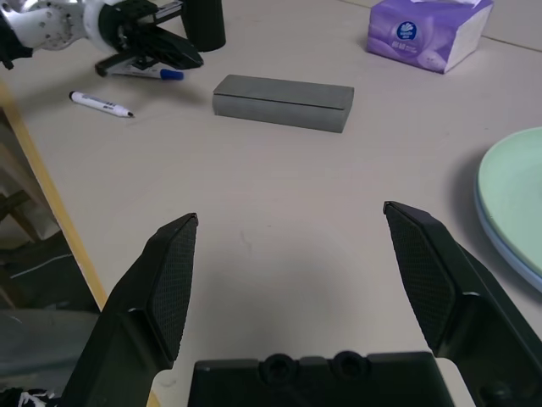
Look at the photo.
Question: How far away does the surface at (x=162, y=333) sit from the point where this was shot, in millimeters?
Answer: About 86 millimeters from the camera.

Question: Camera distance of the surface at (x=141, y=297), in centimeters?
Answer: Somewhere near 8.2 centimeters.

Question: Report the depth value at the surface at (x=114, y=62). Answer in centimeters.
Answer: Approximately 34.5 centimeters.

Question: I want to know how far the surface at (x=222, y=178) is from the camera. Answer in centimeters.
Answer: Roughly 32.6 centimeters from the viewpoint.

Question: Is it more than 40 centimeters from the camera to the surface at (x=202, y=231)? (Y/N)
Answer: N

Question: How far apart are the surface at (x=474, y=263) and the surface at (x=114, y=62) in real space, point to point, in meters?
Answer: Around 0.373 meters.

